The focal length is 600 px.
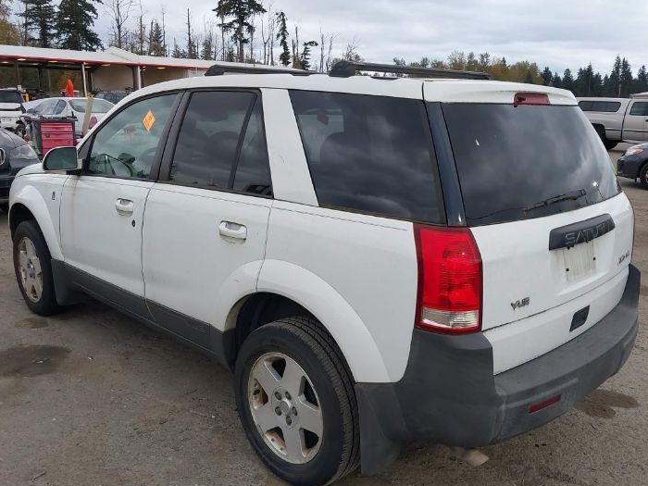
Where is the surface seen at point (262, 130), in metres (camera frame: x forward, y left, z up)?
(2.92, 0.30, 0.55)

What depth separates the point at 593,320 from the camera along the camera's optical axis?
280cm

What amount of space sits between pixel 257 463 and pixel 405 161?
166cm

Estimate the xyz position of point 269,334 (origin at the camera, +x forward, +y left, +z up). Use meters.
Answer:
(2.67, 0.24, -0.41)

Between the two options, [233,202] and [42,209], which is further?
[42,209]

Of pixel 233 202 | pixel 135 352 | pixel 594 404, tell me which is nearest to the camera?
pixel 233 202

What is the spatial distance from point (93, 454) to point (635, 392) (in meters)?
3.16

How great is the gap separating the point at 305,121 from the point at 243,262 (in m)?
0.72

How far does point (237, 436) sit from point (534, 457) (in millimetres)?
1543

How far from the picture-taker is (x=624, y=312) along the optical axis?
305 cm

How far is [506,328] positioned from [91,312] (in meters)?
3.78

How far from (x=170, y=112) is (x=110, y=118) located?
2.54ft

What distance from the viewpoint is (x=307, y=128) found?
2.76 metres

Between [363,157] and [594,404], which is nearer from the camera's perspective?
[363,157]

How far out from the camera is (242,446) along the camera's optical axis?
3.10 metres

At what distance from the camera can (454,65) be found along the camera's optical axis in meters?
61.7

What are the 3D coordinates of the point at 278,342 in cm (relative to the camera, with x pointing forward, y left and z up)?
(263, 20, -43)

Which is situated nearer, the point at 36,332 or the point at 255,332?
the point at 255,332

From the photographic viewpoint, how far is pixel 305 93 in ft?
9.16

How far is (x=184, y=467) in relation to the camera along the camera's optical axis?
9.54 ft

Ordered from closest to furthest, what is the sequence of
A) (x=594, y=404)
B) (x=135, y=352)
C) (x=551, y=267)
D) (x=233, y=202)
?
(x=551, y=267), (x=233, y=202), (x=594, y=404), (x=135, y=352)

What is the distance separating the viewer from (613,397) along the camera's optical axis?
3.65 meters

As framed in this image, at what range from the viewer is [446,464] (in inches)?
118
